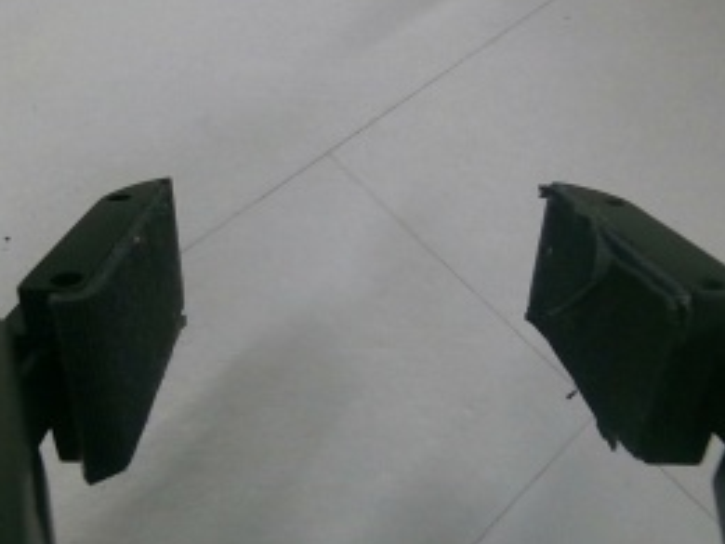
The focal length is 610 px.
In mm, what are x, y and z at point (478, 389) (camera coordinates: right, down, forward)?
(26, 27, 141)

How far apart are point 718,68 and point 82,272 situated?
0.19 metres

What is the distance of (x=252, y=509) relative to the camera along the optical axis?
0.406 ft

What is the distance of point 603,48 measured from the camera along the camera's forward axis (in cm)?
19.0

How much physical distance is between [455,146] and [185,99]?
3.05 inches

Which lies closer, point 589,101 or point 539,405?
point 539,405

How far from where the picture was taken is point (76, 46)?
17.4 centimetres

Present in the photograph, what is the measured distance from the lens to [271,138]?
0.17m

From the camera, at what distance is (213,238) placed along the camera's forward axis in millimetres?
151

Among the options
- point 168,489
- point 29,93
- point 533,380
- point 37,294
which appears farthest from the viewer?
point 29,93

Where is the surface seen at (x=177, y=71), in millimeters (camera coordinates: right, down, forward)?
(-54, -59, 174)

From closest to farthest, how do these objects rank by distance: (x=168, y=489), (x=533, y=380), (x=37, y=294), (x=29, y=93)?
(x=37, y=294)
(x=168, y=489)
(x=533, y=380)
(x=29, y=93)

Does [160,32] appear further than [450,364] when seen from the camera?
Yes

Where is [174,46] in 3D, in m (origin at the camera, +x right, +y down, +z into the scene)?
(-0.056, -0.068, 0.178)

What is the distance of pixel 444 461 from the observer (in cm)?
13.3

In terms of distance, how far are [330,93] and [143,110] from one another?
0.05 metres

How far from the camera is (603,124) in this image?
0.18 meters

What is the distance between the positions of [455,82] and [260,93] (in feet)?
0.19

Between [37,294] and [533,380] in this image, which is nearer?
[37,294]

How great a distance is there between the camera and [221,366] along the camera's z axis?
0.14 meters

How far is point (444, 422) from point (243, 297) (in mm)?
55

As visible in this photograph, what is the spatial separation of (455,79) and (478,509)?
12.0 centimetres

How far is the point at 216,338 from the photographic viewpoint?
13.9 cm
